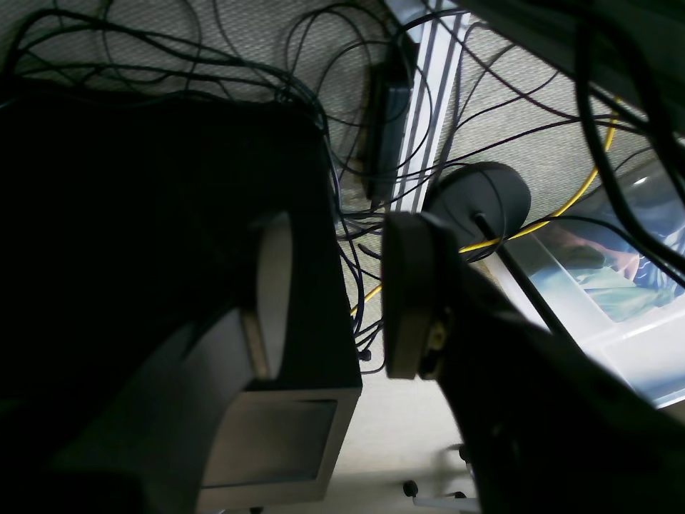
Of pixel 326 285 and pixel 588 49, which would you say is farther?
pixel 326 285

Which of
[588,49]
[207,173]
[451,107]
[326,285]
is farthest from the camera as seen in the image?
[451,107]

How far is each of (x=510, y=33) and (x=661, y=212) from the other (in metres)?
0.79

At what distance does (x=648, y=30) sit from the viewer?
199 mm

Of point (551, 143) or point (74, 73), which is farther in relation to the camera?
point (551, 143)

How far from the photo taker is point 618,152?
2.720 feet

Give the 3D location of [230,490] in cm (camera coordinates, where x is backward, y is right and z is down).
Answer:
(-34.9, -10.2, 21.2)

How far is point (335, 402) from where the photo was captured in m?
0.27

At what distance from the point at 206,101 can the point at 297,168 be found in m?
0.23

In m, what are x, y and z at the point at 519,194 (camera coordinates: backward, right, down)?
(-0.786, 0.361, -0.127)

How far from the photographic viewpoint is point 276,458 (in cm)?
31.9

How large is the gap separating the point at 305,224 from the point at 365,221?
1.199 ft

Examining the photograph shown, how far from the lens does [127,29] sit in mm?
511

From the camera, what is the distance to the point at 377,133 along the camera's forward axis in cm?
61.5

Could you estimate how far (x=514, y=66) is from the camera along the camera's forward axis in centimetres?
62.5

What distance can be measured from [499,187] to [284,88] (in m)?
0.45

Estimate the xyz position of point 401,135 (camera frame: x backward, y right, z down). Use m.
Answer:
(-0.620, 0.094, -0.194)

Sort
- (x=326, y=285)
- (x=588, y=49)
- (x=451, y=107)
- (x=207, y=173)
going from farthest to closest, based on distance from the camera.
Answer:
(x=451, y=107) → (x=207, y=173) → (x=326, y=285) → (x=588, y=49)

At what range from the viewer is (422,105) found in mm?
605

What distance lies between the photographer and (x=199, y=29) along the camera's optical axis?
52.2 centimetres

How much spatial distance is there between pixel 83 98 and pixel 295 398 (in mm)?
523

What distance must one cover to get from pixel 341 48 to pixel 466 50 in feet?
0.63
